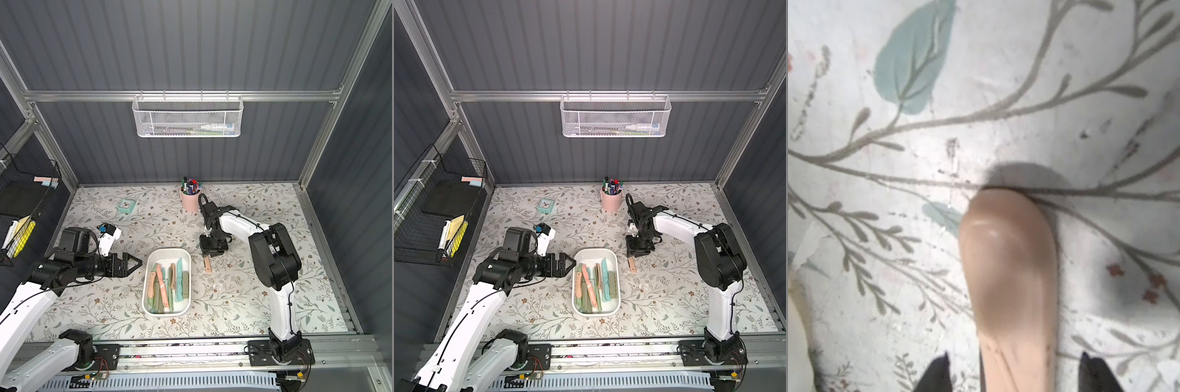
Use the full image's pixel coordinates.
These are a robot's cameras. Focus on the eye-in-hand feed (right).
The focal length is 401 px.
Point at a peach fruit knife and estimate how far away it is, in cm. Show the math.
Pixel: (1013, 334)
Endpoints: (979, 340), (1057, 329)
Apparent size = √((1057 - 979)² + (340 - 329)²) = 79 px
True size ≈ 2.0 cm
Depth = focal length × true size / apparent size = 401 × 2.0 / 79 = 10.2 cm
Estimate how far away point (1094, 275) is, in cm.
10.0
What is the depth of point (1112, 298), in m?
0.10
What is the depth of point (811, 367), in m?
0.15
